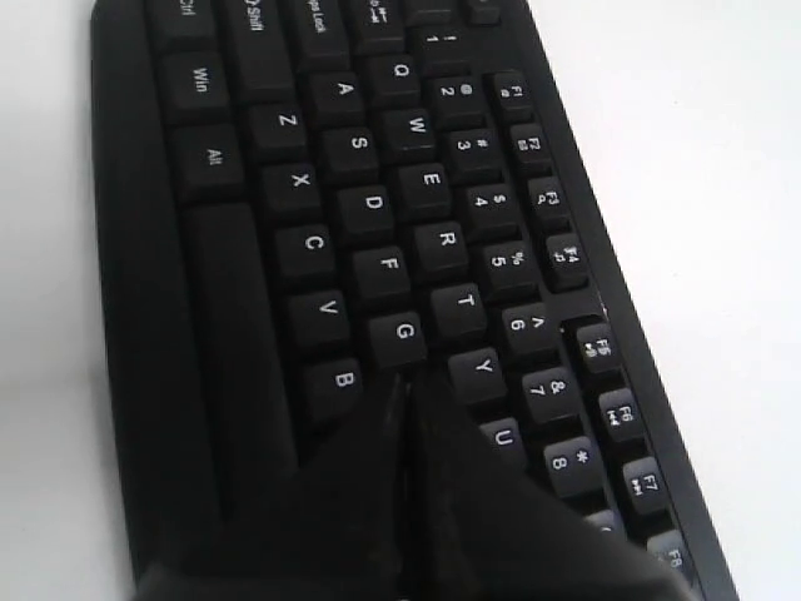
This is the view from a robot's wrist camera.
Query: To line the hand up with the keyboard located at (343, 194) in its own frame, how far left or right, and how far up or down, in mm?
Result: left 16 millimeters, up 35 millimeters
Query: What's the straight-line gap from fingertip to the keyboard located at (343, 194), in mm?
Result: 78 millimeters
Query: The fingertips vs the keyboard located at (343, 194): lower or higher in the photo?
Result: lower
